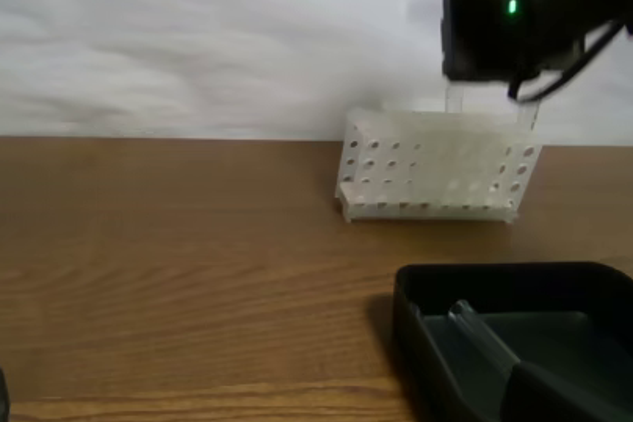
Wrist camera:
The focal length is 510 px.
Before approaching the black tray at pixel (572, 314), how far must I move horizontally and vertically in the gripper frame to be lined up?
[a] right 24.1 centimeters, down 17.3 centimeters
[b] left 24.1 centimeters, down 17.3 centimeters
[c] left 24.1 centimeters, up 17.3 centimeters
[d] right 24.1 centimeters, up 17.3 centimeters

[a] right 24.1 centimeters, down 17.3 centimeters

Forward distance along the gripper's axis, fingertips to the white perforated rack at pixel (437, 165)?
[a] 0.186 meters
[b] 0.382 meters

[b] 0.382 meters

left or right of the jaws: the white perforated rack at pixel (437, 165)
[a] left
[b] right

[b] right

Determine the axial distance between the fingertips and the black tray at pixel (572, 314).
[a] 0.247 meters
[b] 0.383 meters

[a] 0.247 meters

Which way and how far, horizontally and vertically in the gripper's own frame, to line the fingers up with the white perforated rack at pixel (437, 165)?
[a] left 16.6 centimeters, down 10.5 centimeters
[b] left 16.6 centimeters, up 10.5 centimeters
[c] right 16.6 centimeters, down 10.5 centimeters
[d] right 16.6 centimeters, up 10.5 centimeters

[c] right 16.6 centimeters, down 10.5 centimeters

